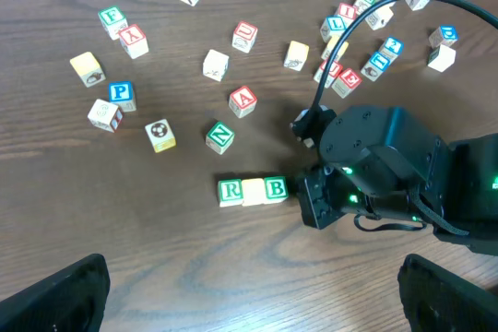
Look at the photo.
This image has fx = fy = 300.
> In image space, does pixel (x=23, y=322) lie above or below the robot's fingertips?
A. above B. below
B. below
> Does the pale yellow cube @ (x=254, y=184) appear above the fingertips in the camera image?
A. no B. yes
B. yes
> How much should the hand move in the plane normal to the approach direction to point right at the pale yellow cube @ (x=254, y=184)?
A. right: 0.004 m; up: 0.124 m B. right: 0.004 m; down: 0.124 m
B. right: 0.004 m; down: 0.124 m
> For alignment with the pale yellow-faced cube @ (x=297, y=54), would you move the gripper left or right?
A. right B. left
A. right
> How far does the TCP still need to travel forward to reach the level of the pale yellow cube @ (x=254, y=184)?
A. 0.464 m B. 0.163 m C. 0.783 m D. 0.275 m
D. 0.275 m
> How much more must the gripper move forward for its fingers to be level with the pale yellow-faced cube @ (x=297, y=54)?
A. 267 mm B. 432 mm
B. 432 mm
